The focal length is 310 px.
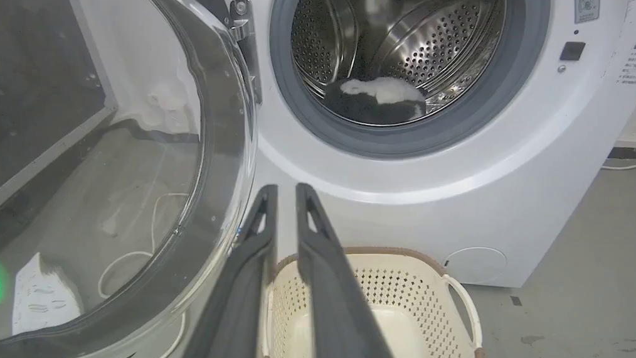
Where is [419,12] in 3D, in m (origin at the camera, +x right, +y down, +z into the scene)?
(0.229, -0.376, 0.699)

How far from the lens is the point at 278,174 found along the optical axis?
521 millimetres

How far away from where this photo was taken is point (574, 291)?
67.1 cm

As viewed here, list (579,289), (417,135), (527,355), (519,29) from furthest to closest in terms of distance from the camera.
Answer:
1. (579,289)
2. (527,355)
3. (417,135)
4. (519,29)

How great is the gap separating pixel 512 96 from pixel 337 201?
11.71 inches

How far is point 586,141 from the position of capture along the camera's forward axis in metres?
0.432

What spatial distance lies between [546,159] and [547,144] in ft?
0.084

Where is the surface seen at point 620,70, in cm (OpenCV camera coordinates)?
(36.2, -13.0, 37.4)

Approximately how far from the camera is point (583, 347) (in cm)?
57.9

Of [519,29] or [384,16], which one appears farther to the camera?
[384,16]

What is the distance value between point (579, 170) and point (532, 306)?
33.3 cm

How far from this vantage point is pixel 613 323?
612 mm

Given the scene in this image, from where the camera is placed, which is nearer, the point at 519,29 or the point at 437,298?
the point at 519,29

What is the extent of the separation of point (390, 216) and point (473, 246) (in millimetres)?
167

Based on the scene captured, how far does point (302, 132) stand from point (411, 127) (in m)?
0.185

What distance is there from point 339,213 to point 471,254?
264mm

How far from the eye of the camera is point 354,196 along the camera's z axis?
0.542 metres

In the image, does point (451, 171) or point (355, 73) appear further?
point (355, 73)

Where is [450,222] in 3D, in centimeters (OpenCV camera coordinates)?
(22.8, 7.6, 54.9)

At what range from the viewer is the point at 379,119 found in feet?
1.917

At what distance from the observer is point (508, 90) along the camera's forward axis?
16.62 inches

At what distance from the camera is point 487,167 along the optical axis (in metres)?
0.492

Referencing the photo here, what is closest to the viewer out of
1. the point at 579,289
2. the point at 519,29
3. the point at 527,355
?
the point at 519,29
